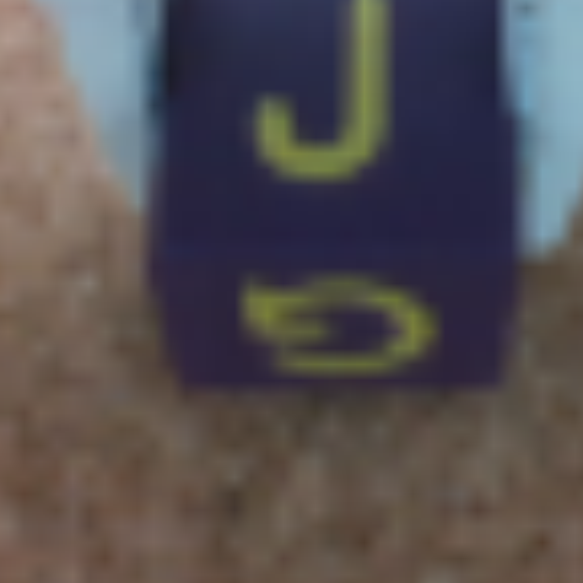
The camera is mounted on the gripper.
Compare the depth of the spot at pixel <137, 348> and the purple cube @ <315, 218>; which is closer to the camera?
The purple cube @ <315, 218>
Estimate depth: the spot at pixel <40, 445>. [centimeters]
19 centimeters
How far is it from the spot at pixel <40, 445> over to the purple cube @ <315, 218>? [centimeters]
4 centimeters
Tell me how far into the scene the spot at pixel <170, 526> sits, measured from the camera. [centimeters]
18 centimeters
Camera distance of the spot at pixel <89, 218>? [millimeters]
201 millimeters
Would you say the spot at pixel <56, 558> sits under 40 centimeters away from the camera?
Yes
